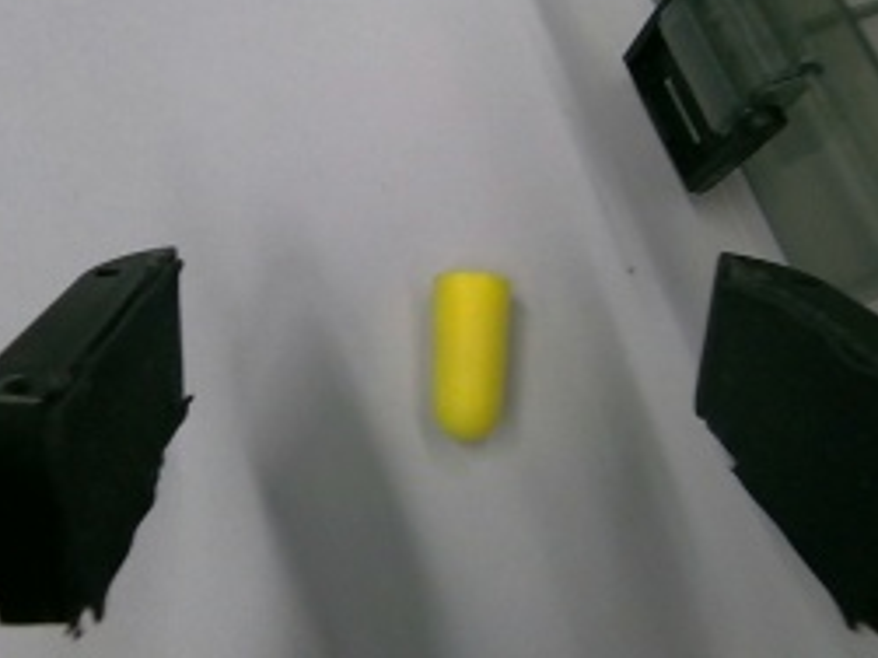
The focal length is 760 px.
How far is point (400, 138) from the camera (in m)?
0.136
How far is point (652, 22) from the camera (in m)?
0.118
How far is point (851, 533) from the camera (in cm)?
6.6
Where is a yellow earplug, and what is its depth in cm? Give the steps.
Position in the image: (473, 292)
Opposite edges: (472, 271), (472, 439)
Span in the image = 439 − 271 = 168 px
Physical span ≈ 2.5 cm
Distance from the camera = focal length × physical span ÷ span in the image = 760 × 2.5 ÷ 168 = 11.3 cm
